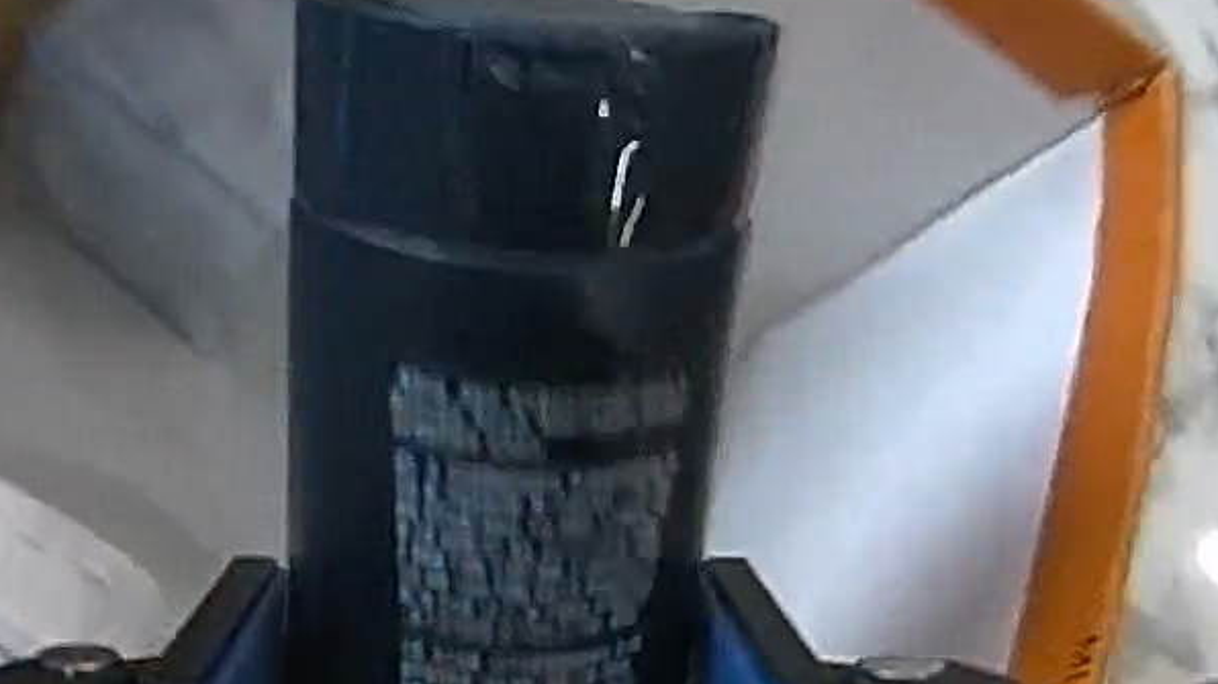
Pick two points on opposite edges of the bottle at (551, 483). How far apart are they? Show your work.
Actual size ≈ 3.3 cm
Opposite edges: (288, 475), (707, 489)
Apparent size = √((707 - 288)² + (489 - 475)²) = 419 px
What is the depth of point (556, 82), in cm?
10.5
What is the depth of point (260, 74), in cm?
20.9
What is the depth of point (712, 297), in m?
0.118
